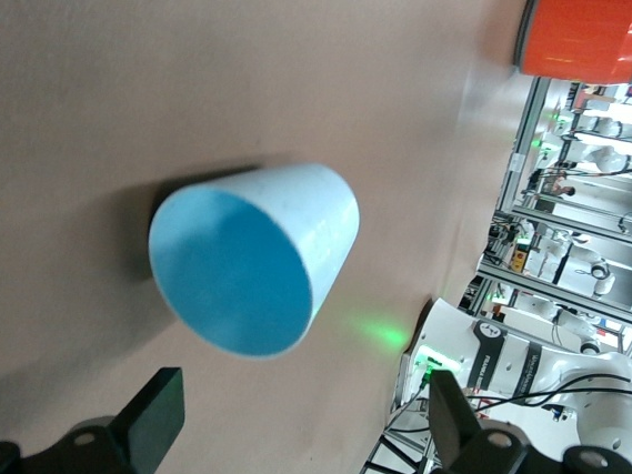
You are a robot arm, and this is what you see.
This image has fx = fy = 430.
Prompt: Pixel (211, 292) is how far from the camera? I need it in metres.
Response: About 0.180 m from the camera.

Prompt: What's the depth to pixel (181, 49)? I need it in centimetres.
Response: I'd estimate 16.2 cm.

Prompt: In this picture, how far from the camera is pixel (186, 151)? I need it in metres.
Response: 0.180 m from the camera.

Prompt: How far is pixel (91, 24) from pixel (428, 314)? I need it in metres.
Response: That's roughly 0.676 m.

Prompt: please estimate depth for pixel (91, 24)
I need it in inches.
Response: 5.2 in, roughly.

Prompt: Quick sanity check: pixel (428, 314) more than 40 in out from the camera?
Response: No.

